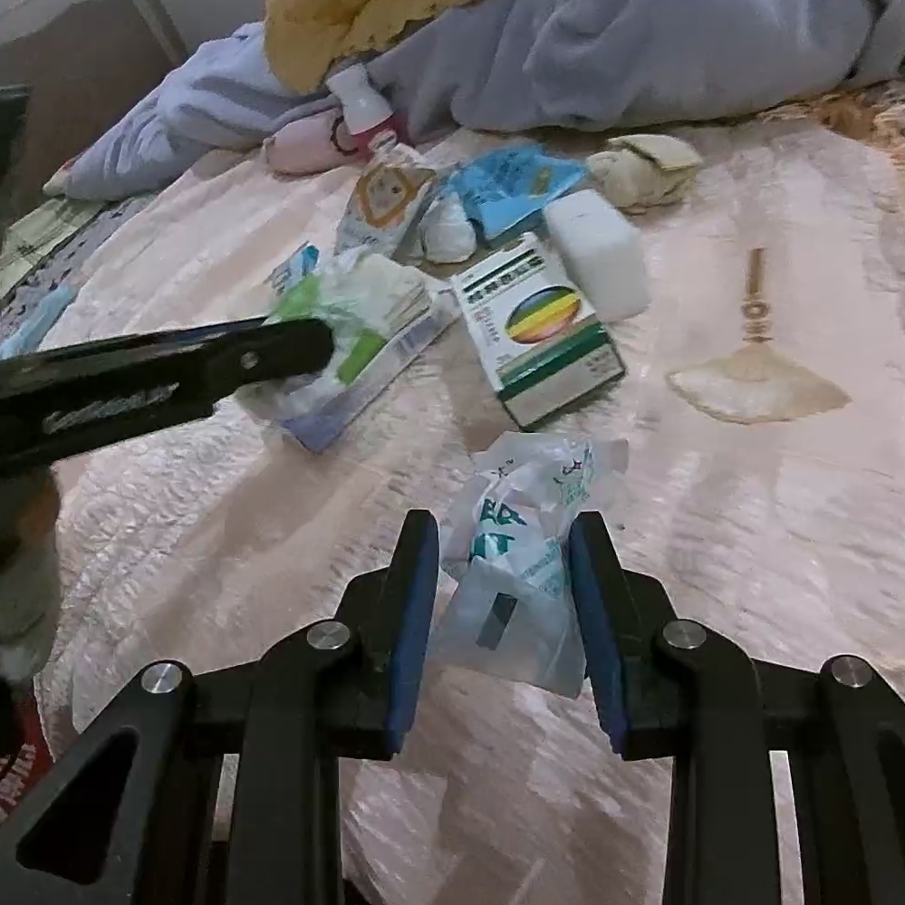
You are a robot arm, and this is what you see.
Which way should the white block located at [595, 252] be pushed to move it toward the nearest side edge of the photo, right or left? Right
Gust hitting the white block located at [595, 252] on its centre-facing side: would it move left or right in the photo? Right
